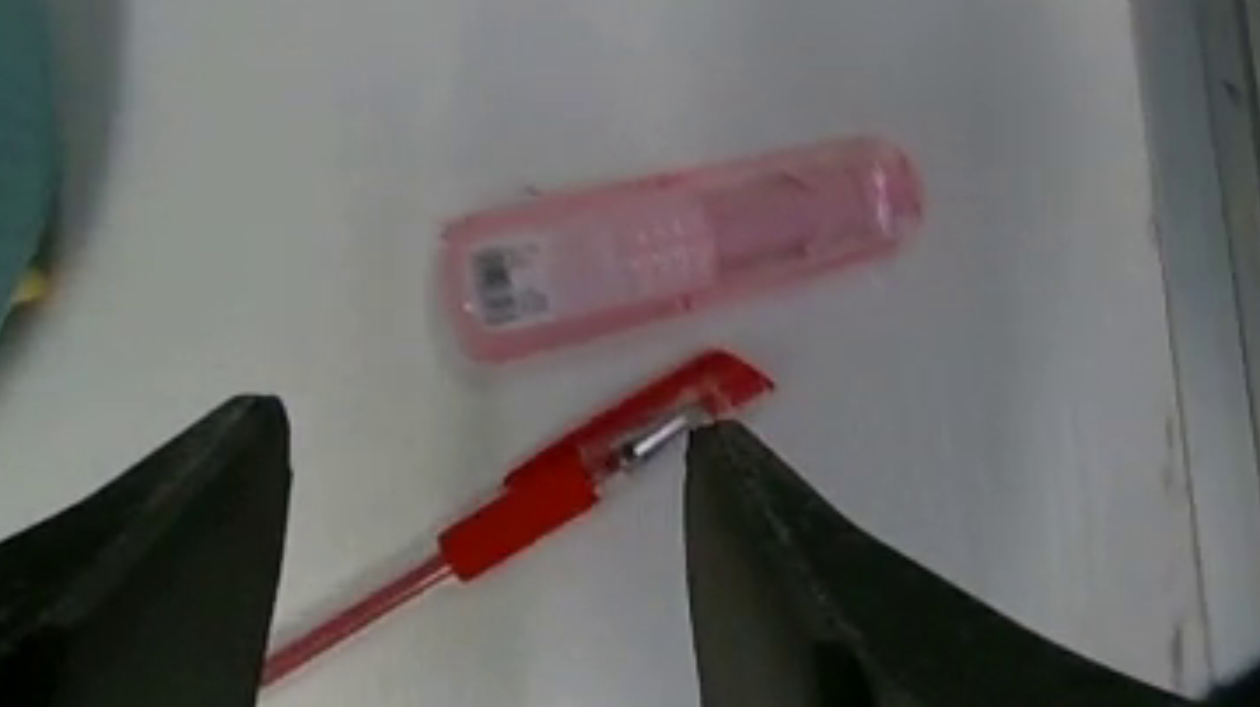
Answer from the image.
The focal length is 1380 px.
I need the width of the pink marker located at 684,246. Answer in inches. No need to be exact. 1
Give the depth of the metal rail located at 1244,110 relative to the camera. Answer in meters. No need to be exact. 0.24
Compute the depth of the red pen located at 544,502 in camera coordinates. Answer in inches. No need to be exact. 10
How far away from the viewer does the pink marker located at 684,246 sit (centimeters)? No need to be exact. 24
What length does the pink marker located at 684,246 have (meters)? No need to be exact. 0.09
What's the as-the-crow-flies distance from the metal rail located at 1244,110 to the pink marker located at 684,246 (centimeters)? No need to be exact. 10
